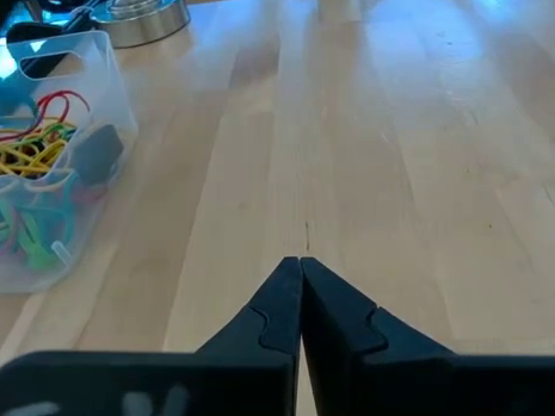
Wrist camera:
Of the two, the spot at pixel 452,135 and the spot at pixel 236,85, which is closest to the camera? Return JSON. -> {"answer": "spot at pixel 452,135"}
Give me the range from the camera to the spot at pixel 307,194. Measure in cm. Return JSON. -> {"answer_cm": 24.9}
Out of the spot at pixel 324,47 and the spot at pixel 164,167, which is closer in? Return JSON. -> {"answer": "spot at pixel 164,167"}
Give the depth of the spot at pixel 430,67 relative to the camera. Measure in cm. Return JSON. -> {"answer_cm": 33.9}
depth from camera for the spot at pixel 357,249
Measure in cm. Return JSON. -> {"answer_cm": 21.4}
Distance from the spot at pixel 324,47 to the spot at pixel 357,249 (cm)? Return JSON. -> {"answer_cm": 26.2}
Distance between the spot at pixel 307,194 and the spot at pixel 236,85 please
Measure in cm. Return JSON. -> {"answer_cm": 17.0}
